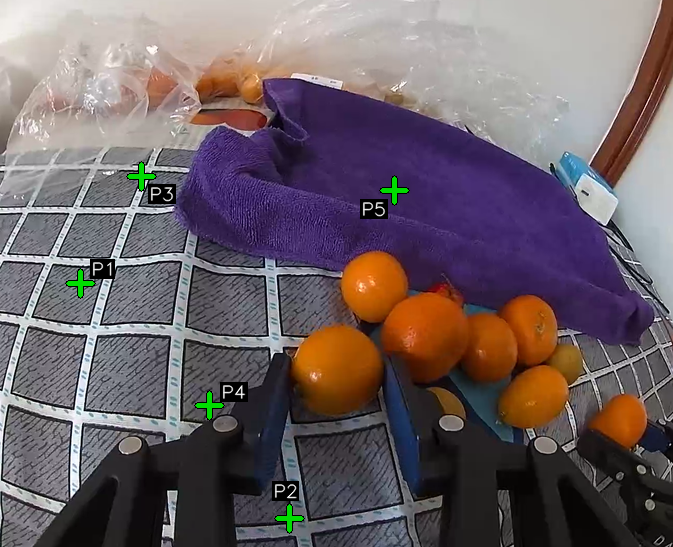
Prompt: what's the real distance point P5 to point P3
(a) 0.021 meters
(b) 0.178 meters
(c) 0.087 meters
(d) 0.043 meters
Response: b

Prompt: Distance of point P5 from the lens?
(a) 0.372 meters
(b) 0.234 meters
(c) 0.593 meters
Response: b

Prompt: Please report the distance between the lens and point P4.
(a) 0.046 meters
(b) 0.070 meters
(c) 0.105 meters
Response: c

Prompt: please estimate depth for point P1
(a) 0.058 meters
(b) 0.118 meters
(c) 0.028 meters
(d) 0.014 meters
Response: b

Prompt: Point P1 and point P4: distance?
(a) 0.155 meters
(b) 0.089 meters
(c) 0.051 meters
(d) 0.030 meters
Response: b

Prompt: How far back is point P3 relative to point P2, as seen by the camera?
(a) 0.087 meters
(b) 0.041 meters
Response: a

